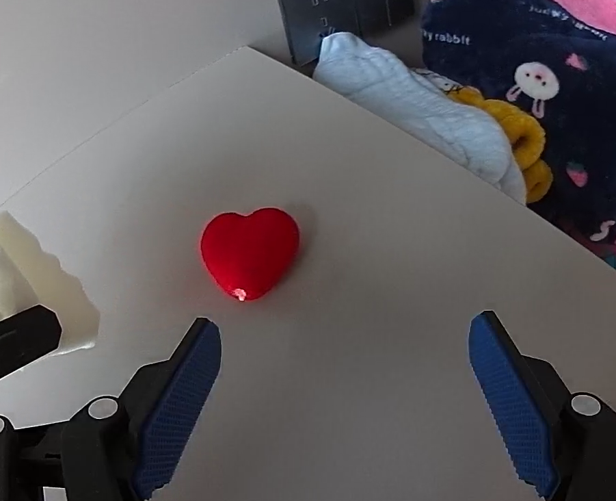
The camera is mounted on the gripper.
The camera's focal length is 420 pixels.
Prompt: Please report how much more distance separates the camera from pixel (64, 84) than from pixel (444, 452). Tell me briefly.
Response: Estimated 13.2 cm.

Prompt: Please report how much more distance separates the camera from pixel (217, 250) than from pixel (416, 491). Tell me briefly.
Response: Estimated 5.7 cm.

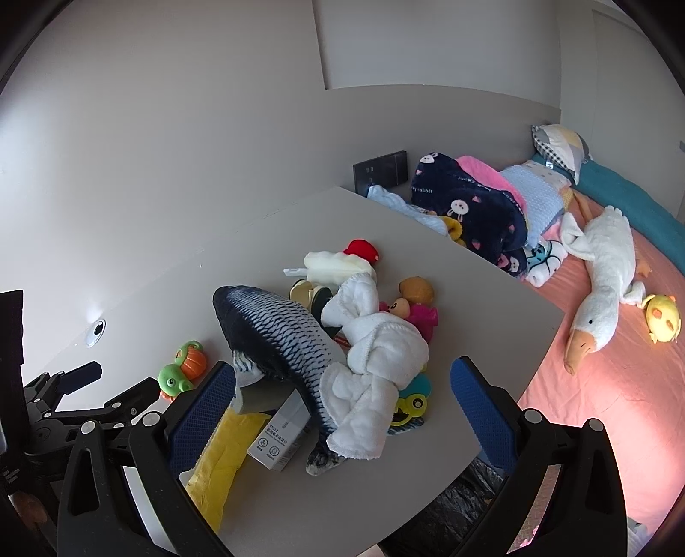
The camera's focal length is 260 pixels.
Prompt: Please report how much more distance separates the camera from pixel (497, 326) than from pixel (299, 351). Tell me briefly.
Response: Estimated 6.7 cm.

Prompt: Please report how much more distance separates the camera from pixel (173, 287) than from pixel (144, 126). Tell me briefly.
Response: Estimated 11.9 cm.

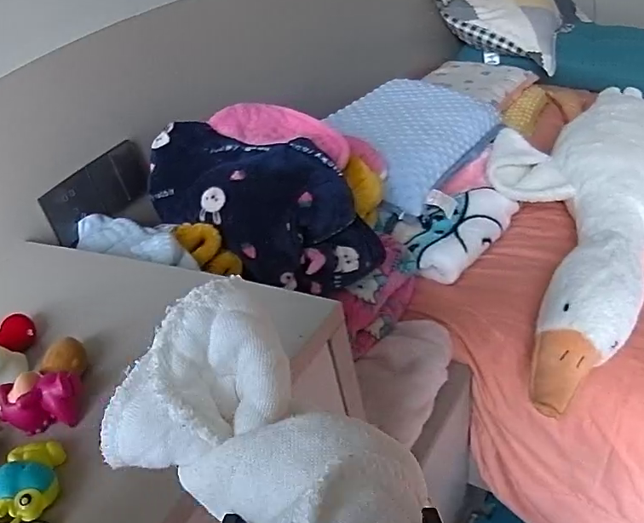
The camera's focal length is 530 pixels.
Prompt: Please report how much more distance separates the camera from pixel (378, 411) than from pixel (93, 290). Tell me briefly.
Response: Estimated 16.3 cm.

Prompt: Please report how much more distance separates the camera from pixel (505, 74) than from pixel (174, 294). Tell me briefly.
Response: Estimated 98.3 cm.

